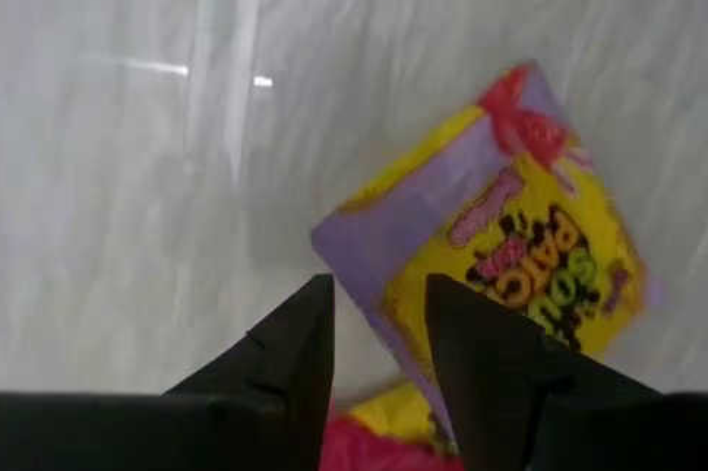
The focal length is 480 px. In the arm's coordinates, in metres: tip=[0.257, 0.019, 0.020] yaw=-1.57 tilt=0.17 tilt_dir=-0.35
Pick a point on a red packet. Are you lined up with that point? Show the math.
Red packet: pixel (370, 449)
Spot straight below the gripper: (382, 303)
Offset right in the picture ~ 0.000 m
Offset up in the picture ~ -0.050 m
Picture right, in the arm's axes = (cos(yaw), sin(yaw)) = (cos(-1.57), sin(-1.57)) = (0.001, -1.000)
Picture up, in the arm's axes = (-sin(yaw), cos(yaw)) = (1.000, 0.001)
Move = offset right * picture right + offset up * picture up = 0.000 * (0.001, -1.000) + (-0.050) * (1.000, 0.001) = (-0.050, 0.000) m
New position = tip + move = (0.257, 0.019) + (-0.050, 0.000) = (0.207, 0.019) m
Length of the move = sqrt((-0.050)**2 + 0.000**2) = 0.050 m
Lined up (within 0.02 m)? 0.050 >= 0.02, so no
